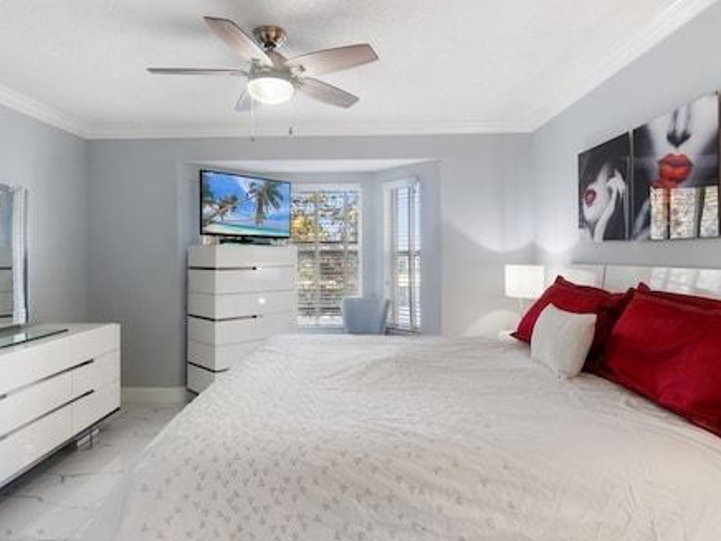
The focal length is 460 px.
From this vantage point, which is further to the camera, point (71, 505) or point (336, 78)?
point (336, 78)

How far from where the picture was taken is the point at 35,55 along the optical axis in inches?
106

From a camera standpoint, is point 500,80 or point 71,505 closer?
point 71,505

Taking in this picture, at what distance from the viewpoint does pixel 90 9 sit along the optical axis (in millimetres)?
2175

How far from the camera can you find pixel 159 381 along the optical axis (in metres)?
4.26

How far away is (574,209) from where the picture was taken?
10.7 ft

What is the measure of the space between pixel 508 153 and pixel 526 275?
1248mm

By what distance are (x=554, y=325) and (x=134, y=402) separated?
12.3 ft

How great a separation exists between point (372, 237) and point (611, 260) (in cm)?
269

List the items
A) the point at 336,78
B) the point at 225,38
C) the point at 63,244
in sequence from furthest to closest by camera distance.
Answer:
the point at 63,244 → the point at 336,78 → the point at 225,38

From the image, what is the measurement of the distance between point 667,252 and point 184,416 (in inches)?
91.0

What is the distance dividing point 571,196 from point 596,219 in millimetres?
462

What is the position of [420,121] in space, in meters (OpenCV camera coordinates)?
(0.53, -1.31, 4.07)

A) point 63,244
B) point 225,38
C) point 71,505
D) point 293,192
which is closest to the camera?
point 225,38

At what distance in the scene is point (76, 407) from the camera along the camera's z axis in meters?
3.04

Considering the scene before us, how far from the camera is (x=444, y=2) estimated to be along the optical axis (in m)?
2.15

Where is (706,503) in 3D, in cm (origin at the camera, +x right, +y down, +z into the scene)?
(92, 62, 124)

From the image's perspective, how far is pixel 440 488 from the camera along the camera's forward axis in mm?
1258

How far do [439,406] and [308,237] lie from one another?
366cm

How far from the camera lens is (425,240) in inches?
174

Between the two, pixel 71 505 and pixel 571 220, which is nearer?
pixel 71 505

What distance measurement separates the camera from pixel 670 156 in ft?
7.20

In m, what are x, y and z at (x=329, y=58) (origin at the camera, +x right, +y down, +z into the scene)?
(-0.15, -1.01, 2.19)
